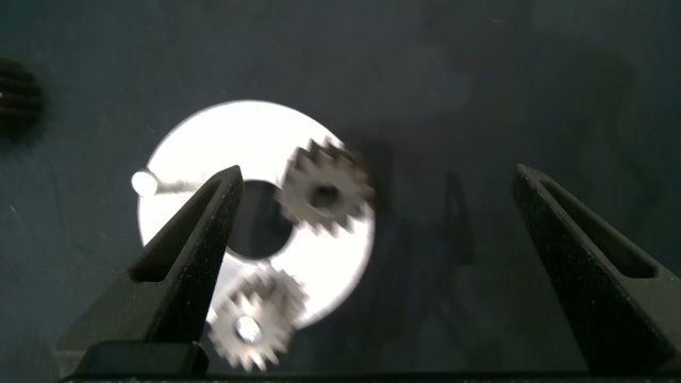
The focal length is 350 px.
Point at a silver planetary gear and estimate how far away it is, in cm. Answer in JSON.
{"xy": [251, 328], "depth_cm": 18.1}
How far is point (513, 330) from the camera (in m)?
0.214
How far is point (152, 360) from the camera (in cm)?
5.8
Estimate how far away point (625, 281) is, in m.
0.075
